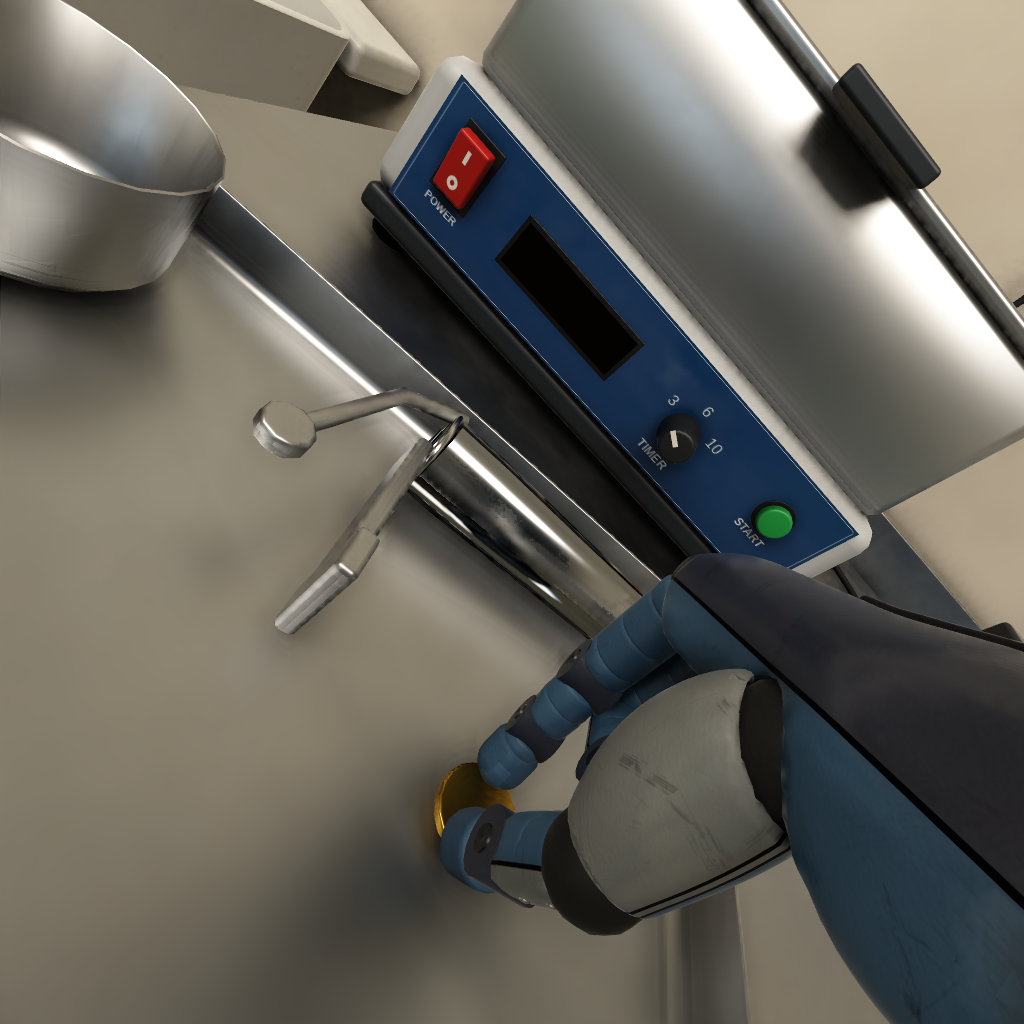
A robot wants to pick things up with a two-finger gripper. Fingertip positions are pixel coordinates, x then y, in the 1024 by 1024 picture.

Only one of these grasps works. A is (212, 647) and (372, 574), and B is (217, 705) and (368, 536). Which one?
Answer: B

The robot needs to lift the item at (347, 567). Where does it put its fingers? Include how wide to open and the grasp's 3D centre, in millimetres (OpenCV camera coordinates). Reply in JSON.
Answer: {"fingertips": [[258, 575], [349, 629]], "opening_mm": 26, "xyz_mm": [-51, 23, 138]}

